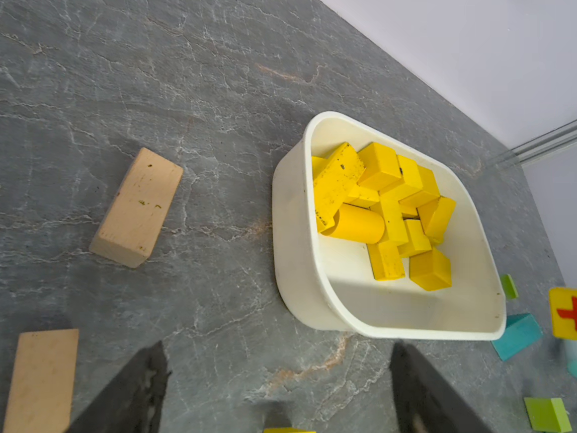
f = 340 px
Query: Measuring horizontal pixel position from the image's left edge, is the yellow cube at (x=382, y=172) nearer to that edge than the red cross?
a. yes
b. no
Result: a.
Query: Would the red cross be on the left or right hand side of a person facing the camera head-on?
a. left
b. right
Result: a.
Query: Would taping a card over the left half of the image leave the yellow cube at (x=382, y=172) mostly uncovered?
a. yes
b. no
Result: a.
